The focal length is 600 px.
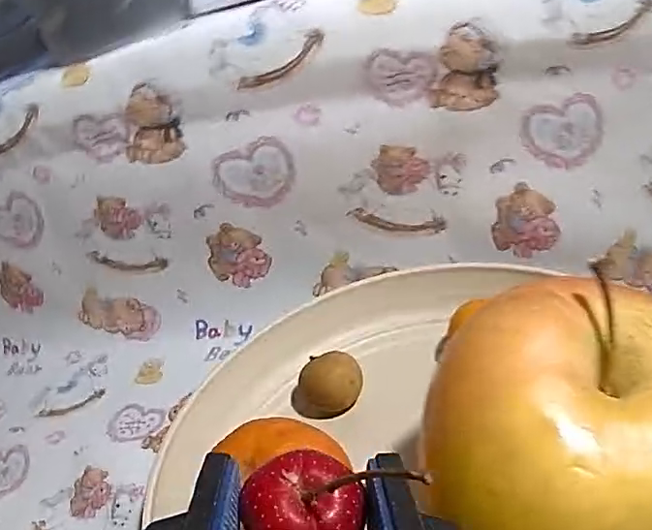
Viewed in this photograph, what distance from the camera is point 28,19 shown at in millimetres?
342

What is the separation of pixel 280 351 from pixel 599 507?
16.0 centimetres

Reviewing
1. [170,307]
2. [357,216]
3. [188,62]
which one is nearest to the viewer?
[188,62]

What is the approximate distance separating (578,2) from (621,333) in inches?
5.47

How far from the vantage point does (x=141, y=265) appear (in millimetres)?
286

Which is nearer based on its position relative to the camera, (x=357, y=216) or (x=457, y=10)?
(x=457, y=10)

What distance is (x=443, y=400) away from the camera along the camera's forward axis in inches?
5.34

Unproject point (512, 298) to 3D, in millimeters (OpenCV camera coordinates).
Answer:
(47, 8, 144)

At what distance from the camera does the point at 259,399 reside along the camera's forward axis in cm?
23.3

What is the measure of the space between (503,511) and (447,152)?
16.5 cm

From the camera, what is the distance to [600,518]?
0.102m

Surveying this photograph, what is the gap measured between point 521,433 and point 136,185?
8.14 inches

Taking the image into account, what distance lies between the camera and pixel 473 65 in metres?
0.220

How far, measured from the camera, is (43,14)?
0.784ft

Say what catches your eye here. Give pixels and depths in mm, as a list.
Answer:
- orange (278, 433): 170 mm
- big yellow apple (582, 450): 108 mm
- small red apple-like fruit (302, 510): 104 mm
- cream plate (399, 313): 251 mm

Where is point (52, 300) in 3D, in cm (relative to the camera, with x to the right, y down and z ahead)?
(-15.1, 1.8, 30.5)

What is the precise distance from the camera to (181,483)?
0.194 meters

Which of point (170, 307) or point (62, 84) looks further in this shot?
point (170, 307)
